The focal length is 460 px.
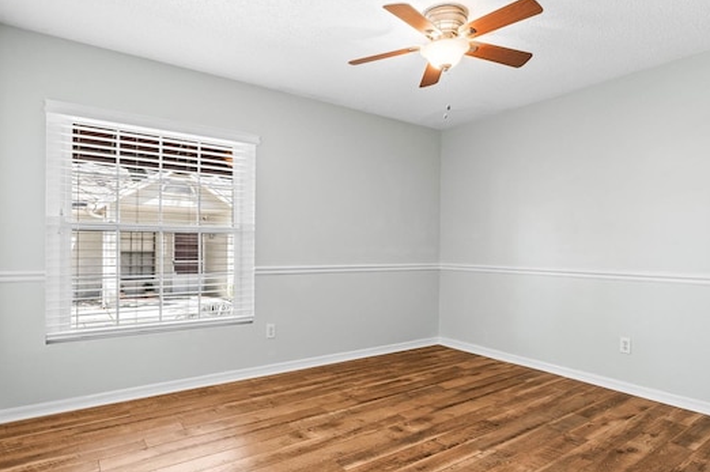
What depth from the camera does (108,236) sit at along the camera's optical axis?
3.22 m

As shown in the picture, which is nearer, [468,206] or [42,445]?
[42,445]

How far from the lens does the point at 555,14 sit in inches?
103

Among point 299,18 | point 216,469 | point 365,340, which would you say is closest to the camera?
point 216,469

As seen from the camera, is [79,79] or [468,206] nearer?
[79,79]

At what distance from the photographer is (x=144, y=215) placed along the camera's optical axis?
132 inches

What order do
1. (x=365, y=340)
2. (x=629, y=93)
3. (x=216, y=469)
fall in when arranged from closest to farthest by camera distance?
(x=216, y=469) → (x=629, y=93) → (x=365, y=340)

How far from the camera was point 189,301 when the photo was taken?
3.53 metres

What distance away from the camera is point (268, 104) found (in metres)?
3.94

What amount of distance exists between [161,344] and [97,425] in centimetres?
72

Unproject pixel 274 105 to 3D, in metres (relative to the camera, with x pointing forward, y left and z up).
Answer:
(3.97, 0.69, 1.11)

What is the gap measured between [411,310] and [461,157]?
68.1 inches

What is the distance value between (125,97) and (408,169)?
2.71 m

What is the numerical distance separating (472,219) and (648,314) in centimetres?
188

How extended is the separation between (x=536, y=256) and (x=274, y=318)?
2413mm

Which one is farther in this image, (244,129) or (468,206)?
(468,206)

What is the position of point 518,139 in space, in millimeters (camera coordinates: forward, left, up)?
(4350, -1553, 910)

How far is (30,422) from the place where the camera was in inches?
110

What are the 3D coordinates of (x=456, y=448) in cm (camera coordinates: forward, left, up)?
(244, -55, -115)

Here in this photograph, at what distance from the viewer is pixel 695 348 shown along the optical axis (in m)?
3.07

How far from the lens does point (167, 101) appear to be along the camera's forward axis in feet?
11.3

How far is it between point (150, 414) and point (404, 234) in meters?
2.89

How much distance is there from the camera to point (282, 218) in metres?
4.00
